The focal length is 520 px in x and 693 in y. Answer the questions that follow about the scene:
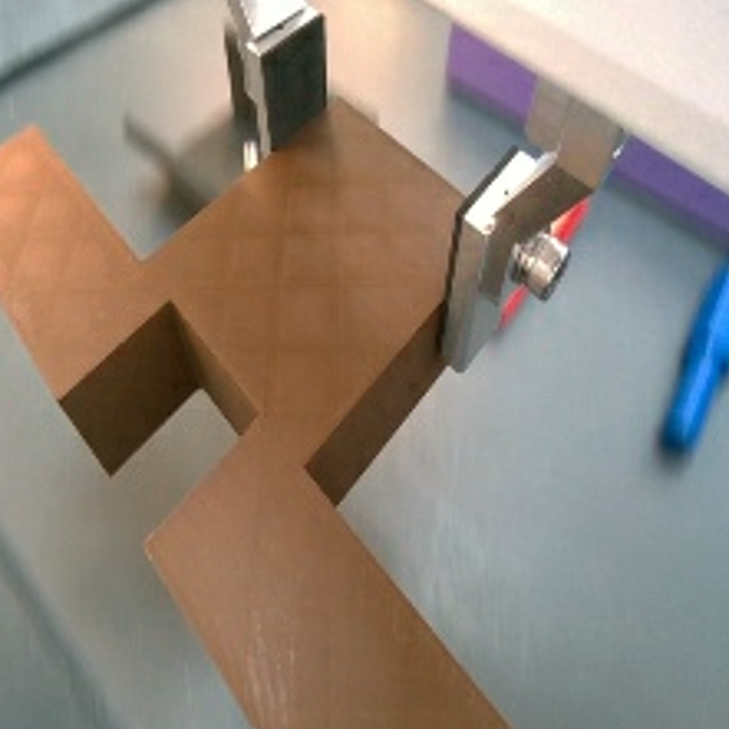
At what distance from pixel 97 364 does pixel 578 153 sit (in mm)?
110

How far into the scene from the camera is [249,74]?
0.145 metres

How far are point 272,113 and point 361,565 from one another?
0.100 metres

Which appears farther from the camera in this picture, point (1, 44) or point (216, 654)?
point (1, 44)

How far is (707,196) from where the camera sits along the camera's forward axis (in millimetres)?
306

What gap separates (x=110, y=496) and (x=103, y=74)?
26.6 centimetres

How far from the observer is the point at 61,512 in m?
0.222

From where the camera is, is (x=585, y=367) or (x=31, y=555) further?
(x=585, y=367)

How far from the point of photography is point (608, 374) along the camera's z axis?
271mm

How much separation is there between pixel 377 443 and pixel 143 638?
12.8cm

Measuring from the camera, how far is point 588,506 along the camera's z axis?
237 mm

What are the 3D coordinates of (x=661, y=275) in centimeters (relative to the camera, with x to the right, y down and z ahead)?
(17.4, -3.9, 30.5)

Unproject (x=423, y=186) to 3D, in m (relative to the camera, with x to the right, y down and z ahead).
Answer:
(0.017, -0.040, 0.152)

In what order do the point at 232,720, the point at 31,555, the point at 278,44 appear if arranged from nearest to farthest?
1. the point at 278,44
2. the point at 232,720
3. the point at 31,555

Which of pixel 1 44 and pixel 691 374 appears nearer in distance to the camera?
pixel 691 374

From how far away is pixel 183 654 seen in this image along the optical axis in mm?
199

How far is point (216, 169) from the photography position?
12.58 inches

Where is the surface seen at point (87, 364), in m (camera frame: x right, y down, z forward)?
(-0.066, 0.000, 0.120)

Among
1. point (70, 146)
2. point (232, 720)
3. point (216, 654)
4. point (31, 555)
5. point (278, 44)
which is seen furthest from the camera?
point (70, 146)

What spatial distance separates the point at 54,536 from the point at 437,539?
0.166m

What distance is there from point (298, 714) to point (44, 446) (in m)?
0.200

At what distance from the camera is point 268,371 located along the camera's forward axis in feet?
0.401

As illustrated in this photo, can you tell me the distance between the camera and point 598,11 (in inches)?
2.40
